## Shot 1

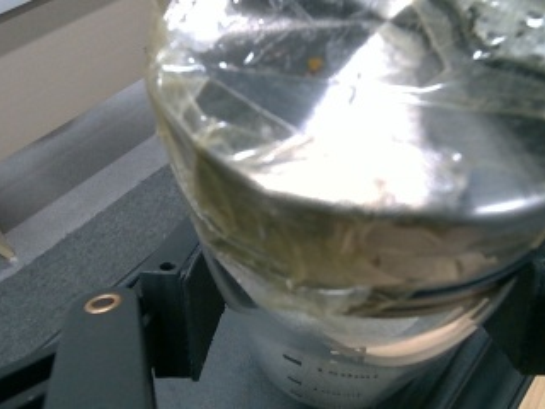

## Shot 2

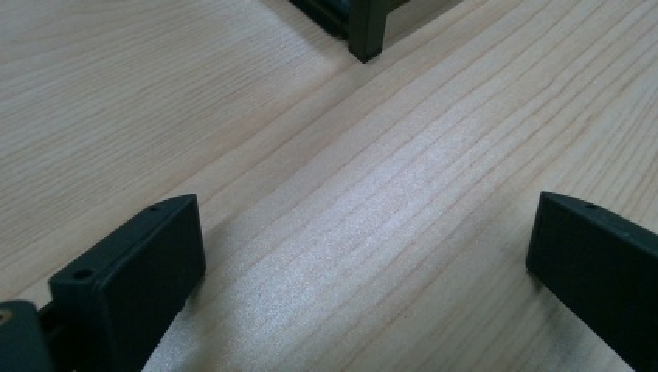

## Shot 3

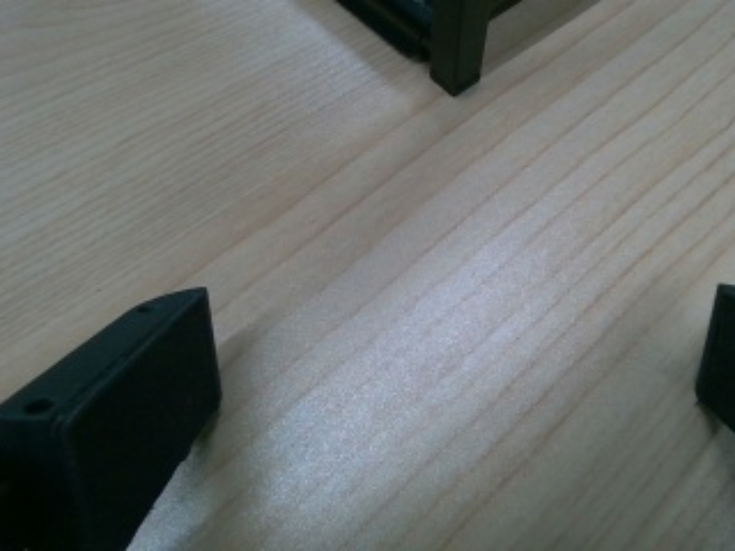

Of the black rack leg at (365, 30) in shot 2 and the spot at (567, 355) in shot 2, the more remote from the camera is the black rack leg at (365, 30) in shot 2.
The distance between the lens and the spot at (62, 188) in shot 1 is five feet.
